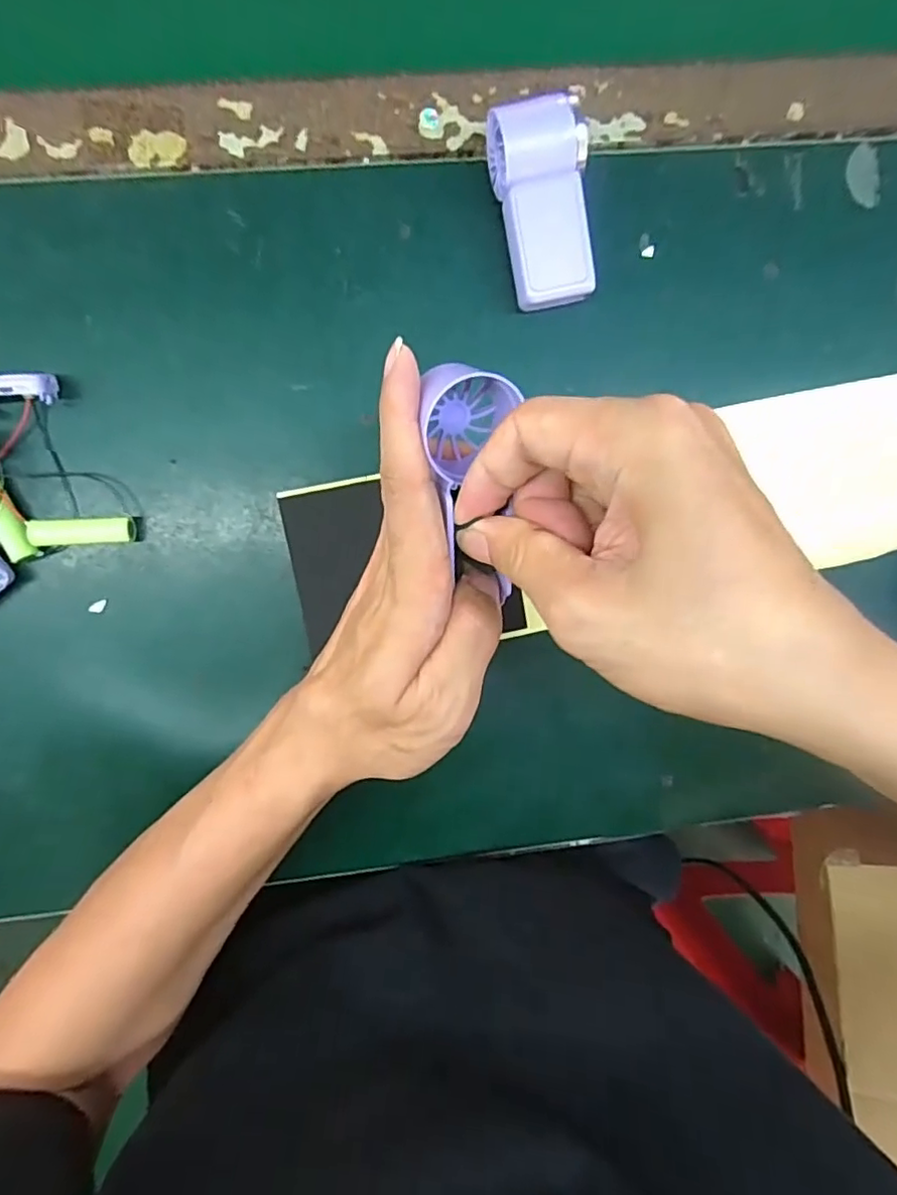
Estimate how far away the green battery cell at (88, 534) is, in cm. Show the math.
Opposite edges: (25, 534), (137, 530)
True size ~ 6.1 cm
Size in pixels = sqrt((137 - 25)**2 + (534 - 530)**2) = 112 px
Focal length ~ 600 px
Distance from the camera = focal length * true size / size in pixels = 600 * 6.1 / 112 = 32.7 cm
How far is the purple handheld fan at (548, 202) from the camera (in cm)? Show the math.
Opposite edges: (532, 97), (558, 306)
True size ~ 10.9 cm
Size in pixels = sqrt((558 - 532)**2 + (306 - 97)**2) = 211 px
Distance from the camera = focal length * true size / size in pixels = 600 * 10.9 / 211 = 31.0 cm
